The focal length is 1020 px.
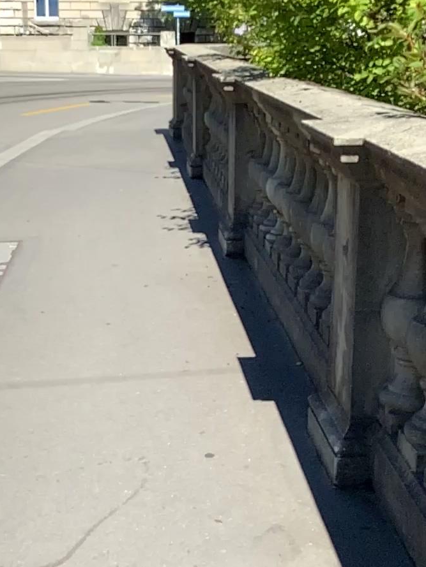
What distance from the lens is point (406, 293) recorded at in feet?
9.53

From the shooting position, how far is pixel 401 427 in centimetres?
289

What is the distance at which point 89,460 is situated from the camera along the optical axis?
3.26 m

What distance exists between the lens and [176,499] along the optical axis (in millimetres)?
2994

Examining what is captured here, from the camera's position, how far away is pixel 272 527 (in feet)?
9.25

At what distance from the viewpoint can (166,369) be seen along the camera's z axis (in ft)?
13.5
